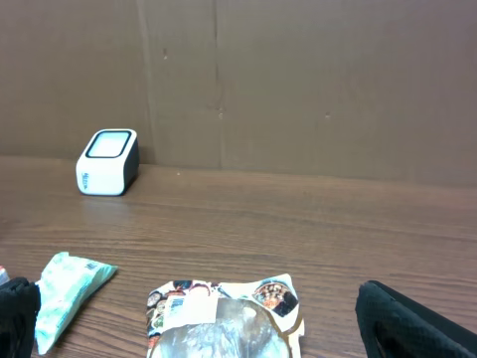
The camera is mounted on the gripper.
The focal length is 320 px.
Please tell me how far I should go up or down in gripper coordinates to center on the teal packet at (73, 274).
The gripper should go 16.9 cm down.
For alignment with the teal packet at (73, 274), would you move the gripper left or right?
Left for the teal packet at (73, 274).
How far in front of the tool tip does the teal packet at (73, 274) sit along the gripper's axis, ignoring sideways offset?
Approximately 20.0 cm.
